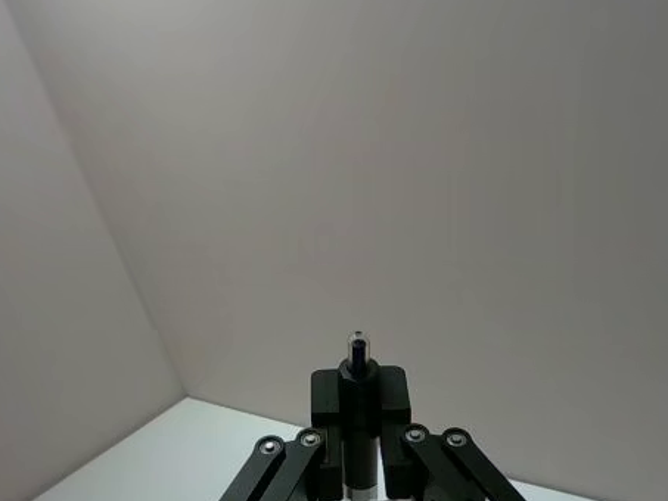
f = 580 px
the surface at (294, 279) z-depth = 66.0 centimetres
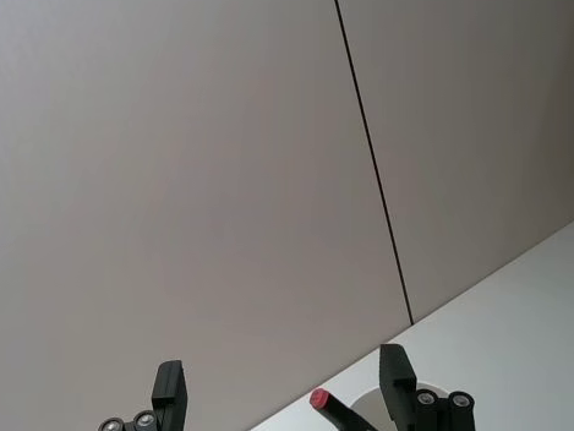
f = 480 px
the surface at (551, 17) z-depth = 67.5 centimetres
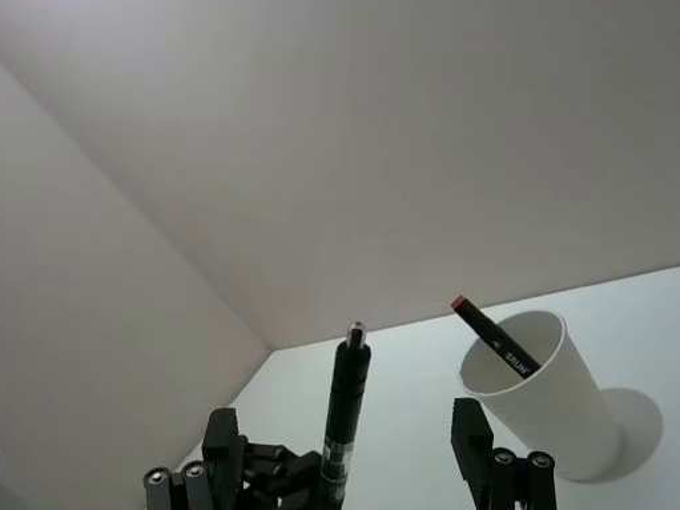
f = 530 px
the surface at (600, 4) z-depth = 40.6 centimetres
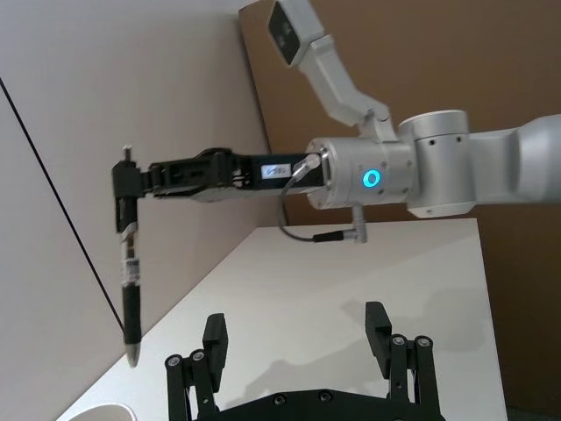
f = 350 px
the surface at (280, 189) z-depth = 25.1 centimetres
